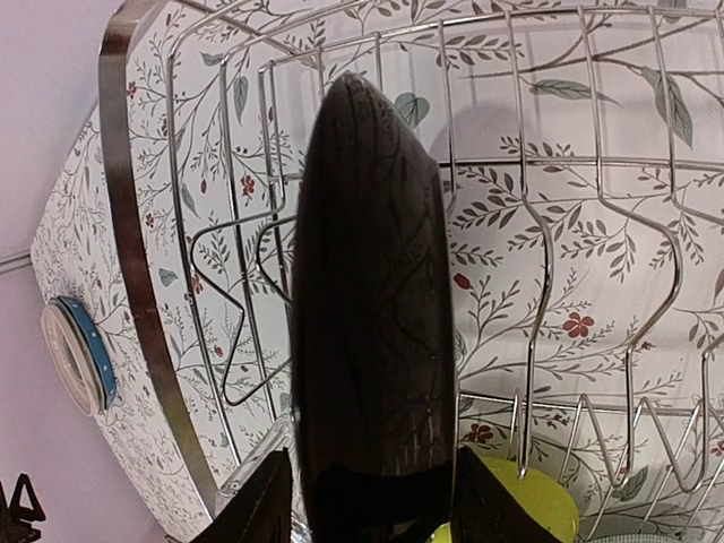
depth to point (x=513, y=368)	19.1 centimetres.
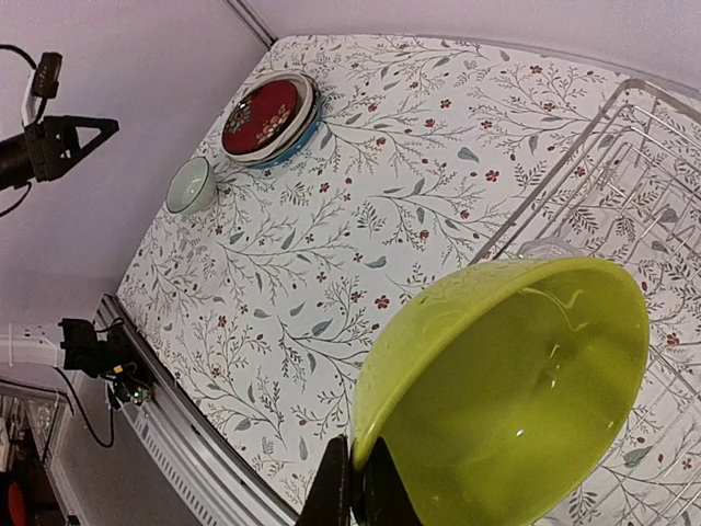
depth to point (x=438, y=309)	8.7 centimetres.
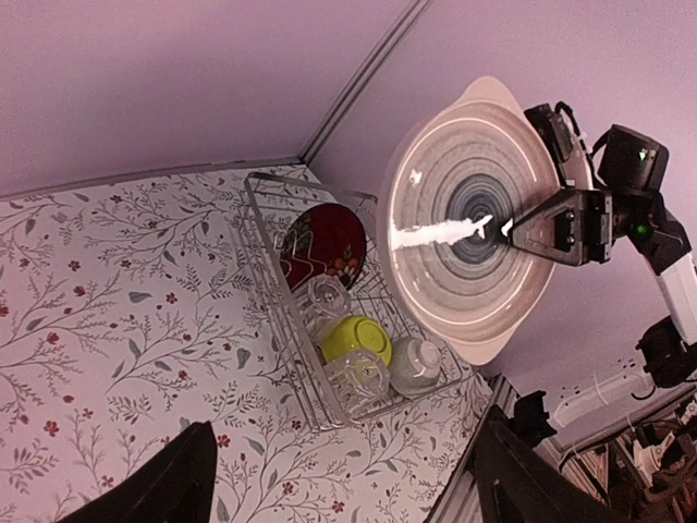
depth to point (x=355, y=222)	55.0 centimetres.
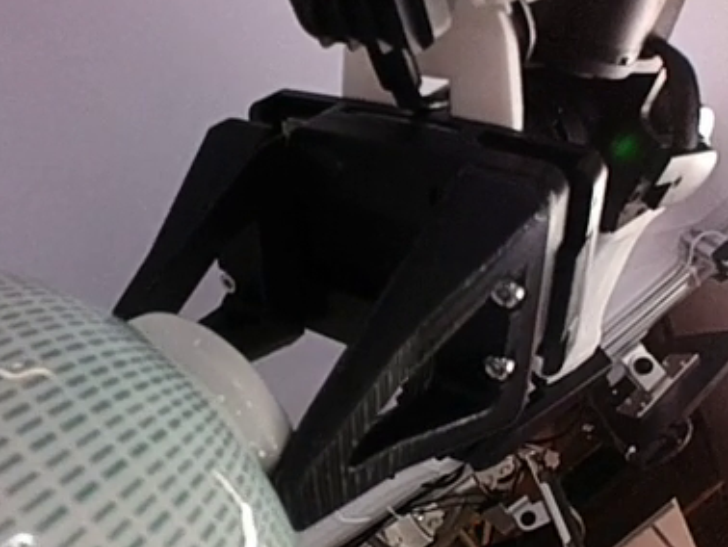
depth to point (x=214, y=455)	7.7 centimetres.
